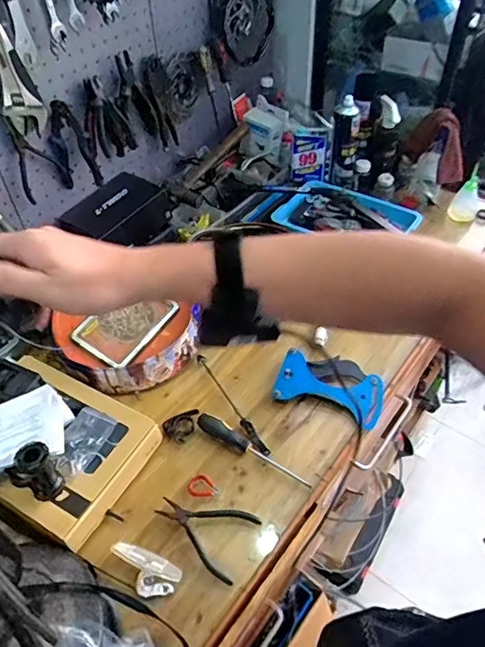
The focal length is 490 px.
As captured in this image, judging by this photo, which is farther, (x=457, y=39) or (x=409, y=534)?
(x=409, y=534)

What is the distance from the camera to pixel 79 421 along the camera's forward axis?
831mm

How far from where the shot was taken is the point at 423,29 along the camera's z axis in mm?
1140

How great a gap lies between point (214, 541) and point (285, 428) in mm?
236

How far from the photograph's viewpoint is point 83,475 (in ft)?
2.563

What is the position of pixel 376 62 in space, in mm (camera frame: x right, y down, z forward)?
(370, -722, 1366)

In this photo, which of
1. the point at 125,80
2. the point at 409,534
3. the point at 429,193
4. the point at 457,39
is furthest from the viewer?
the point at 409,534

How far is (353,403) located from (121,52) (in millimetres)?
855

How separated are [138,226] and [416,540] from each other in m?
1.273

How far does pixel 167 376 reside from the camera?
944mm

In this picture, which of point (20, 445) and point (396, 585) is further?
point (396, 585)

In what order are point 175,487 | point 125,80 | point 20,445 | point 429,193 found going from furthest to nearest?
point 429,193 > point 125,80 > point 175,487 > point 20,445

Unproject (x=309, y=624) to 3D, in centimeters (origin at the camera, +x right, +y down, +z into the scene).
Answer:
(12.0, 53.4, 87.9)

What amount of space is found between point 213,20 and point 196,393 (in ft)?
2.917

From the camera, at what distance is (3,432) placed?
75.7cm

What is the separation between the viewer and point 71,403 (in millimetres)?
865

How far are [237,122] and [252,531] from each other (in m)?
1.106

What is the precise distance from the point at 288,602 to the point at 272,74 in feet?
4.270

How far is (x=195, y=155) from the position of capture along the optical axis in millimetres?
1364

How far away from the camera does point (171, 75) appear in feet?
3.864

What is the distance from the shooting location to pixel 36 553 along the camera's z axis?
0.711 meters

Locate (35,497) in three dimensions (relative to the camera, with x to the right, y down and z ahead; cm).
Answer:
(-31.3, 26.4, 74.8)
